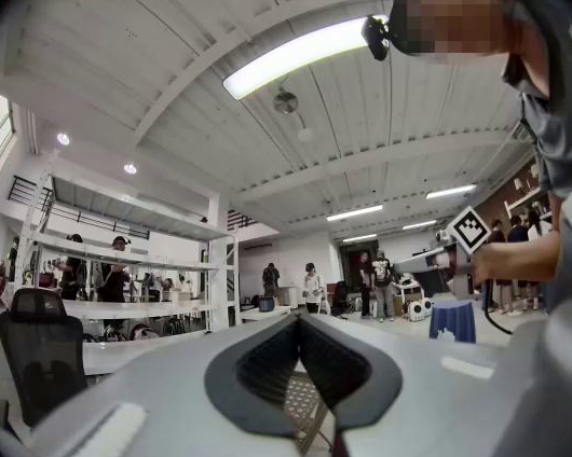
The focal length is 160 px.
1. Distance of the spot at pixel column 230, row 111 from the lens? Reply in plain English.
Looking through the camera, the spot at pixel column 230, row 111 is about 1.46 meters away.
2. Distance of the spot at pixel column 319, row 199 from the lens? Reply in plain English.
Looking through the camera, the spot at pixel column 319, row 199 is about 3.54 meters away.
3. Distance of the spot at pixel column 191, row 125 from the lens? Reply in plain English.
Looking through the camera, the spot at pixel column 191, row 125 is about 1.54 meters away.
4. Distance of the spot at pixel column 298, row 190 from the lens? Reply in plain English.
Looking through the camera, the spot at pixel column 298, row 190 is about 3.11 meters away.
